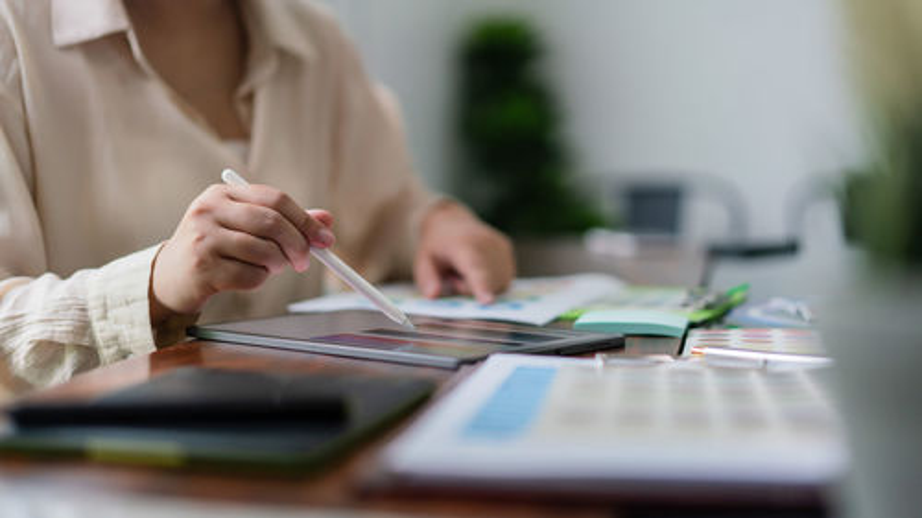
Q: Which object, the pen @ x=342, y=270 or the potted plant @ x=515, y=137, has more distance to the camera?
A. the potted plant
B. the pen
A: A
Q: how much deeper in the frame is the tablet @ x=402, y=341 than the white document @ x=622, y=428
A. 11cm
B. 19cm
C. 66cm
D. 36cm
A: B
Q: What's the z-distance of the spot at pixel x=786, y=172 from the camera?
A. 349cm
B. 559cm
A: A
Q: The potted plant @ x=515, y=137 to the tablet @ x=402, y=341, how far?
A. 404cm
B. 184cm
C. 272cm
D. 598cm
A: C
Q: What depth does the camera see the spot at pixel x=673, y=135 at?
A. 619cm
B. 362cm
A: B
